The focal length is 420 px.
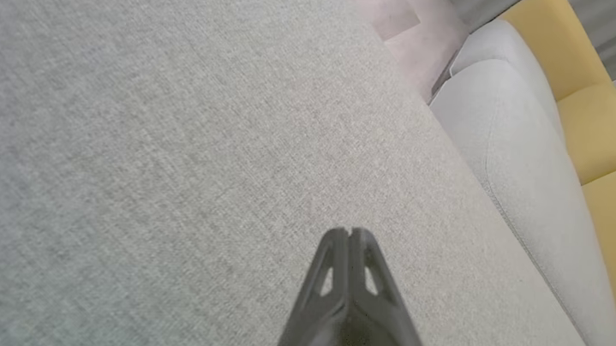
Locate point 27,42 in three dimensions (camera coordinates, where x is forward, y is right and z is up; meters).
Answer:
(0.141, -0.087, 0.041)

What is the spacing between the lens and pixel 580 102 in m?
2.203

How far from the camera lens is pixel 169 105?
166 mm

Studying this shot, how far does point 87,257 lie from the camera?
0.122m

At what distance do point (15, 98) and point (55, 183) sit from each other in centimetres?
2.8

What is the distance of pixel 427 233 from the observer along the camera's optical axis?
0.827 ft

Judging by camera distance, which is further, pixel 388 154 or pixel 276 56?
pixel 388 154

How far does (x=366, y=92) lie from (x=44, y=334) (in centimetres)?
23.2

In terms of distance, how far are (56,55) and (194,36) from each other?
6.2cm

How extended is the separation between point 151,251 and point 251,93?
0.306 ft

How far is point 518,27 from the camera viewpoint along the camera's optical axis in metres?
2.458

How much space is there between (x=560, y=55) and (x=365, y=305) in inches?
111.38

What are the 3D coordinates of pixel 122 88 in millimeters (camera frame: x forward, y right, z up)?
(156, -65, 29)

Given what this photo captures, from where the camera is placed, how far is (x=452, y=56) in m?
2.410

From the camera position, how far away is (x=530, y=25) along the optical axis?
2418 millimetres

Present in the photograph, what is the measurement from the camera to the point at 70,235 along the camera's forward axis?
12.2 cm

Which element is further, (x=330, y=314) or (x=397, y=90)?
(x=397, y=90)

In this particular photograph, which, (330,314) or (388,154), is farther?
(388,154)

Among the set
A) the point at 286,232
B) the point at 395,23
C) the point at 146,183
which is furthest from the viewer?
the point at 395,23

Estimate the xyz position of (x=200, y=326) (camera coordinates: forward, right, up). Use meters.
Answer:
(0.133, -0.034, -0.049)

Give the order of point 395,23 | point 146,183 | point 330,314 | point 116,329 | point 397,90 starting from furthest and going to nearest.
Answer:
point 395,23 > point 397,90 > point 146,183 > point 116,329 > point 330,314

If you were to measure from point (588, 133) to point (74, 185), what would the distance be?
2141 mm

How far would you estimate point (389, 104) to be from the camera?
1.029ft
